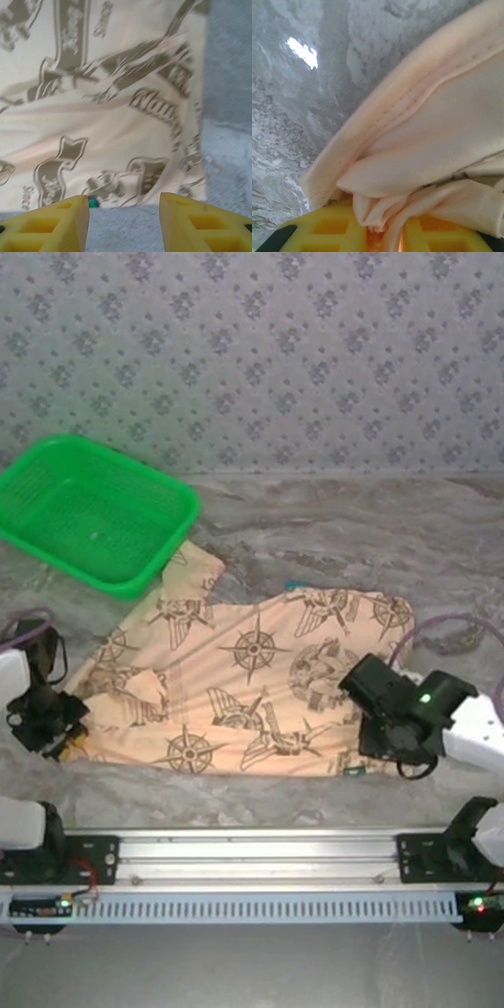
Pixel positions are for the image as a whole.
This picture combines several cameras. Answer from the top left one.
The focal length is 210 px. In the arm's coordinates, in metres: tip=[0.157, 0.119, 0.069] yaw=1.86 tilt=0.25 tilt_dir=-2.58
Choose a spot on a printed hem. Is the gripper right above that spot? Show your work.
Printed hem: at (126, 178)
Spot straight below the gripper: (128, 164)
Gap right in the image ~ -0.001 m
Gap up in the image ~ -0.010 m
Image right, in the arm's axes = (cos(yaw), sin(yaw)) = (cos(1.86), sin(1.86)) = (-0.285, 0.958)
Image up, in the arm's axes = (-sin(yaw), cos(yaw)) = (-0.958, -0.285)
Move = gap right * image right + gap up * image up = -0.001 * (-0.285, 0.958) + (-0.010) * (-0.958, -0.285) = (0.010, 0.002) m
Target = tip + move = (0.157, 0.119) + (0.010, 0.002) = (0.167, 0.121) m
Distance to move = sqrt(0.010**2 + 0.002**2) = 0.010 m
Lined up (within 0.02 m)? 0.010 < 0.02, so yes
